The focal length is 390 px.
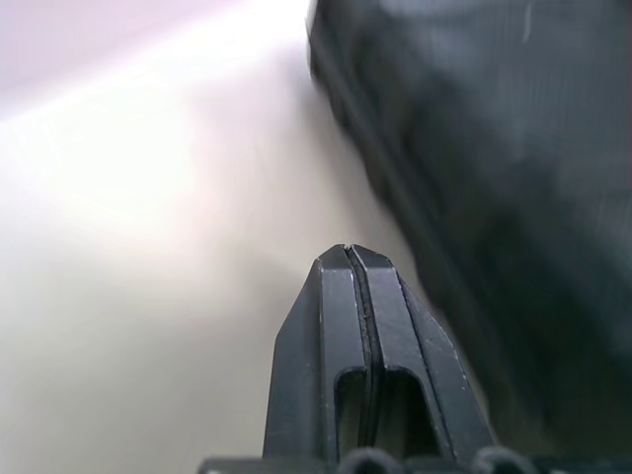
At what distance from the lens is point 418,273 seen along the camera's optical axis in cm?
11.3

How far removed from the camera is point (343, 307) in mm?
65

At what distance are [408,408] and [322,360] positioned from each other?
15mm

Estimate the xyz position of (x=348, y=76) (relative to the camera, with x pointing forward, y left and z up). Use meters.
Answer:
(0.132, -0.011, 0.055)

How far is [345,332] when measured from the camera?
6.2 cm

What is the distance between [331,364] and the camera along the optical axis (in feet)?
0.187

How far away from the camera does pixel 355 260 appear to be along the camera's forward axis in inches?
3.09

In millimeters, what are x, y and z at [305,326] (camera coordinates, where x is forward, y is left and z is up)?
(65, 2, -14)

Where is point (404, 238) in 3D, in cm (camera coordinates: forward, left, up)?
(11.8, -2.7, 0.0)

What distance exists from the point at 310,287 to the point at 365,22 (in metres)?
0.093

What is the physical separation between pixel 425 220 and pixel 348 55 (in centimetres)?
6.4

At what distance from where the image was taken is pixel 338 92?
13.9 cm

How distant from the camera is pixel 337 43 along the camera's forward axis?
0.134m

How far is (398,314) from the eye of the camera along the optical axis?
0.217ft

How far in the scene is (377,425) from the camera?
6.3 centimetres
